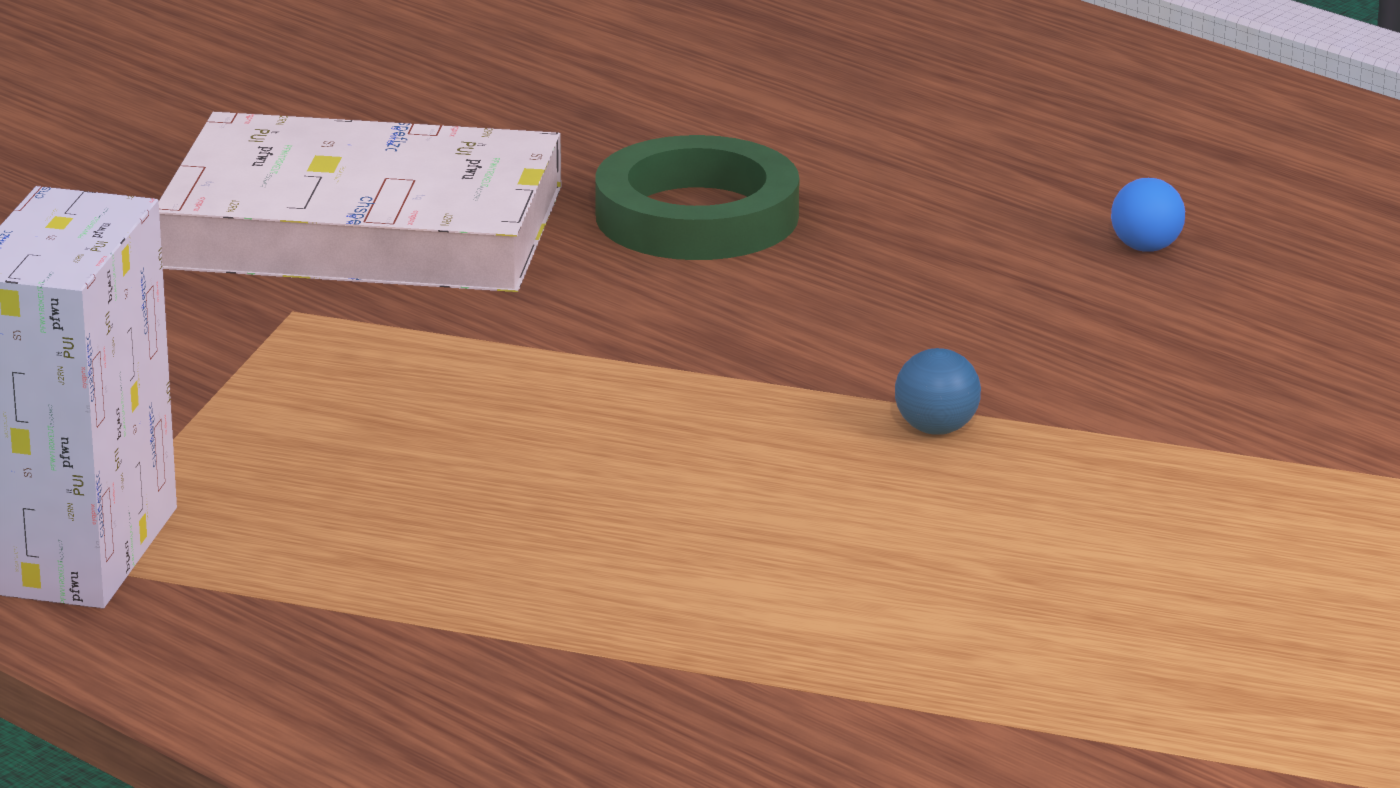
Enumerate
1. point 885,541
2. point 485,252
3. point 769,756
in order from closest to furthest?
point 769,756 → point 885,541 → point 485,252

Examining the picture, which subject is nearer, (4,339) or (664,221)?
(4,339)

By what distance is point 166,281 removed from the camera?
234.5 centimetres

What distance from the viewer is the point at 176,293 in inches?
91.80

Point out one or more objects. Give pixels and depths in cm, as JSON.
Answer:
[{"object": "book", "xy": [361, 201], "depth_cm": 235.5}]

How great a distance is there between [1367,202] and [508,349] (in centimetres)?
50.3

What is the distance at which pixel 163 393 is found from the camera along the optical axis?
2083mm

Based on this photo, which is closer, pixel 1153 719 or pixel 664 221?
pixel 1153 719

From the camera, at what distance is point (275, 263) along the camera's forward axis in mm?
2349

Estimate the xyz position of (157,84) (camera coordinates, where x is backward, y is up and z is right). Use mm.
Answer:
(-2579, 181, -318)

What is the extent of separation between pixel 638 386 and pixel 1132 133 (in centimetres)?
42.3

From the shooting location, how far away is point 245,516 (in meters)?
2.12

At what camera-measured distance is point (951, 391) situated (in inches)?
85.23

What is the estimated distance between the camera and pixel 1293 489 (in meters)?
2.14

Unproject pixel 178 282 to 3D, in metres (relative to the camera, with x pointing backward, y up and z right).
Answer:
(-2.343, 0.059, -0.278)

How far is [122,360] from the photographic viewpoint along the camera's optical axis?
79.60 inches

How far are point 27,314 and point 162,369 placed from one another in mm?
118

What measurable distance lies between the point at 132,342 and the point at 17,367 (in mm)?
66
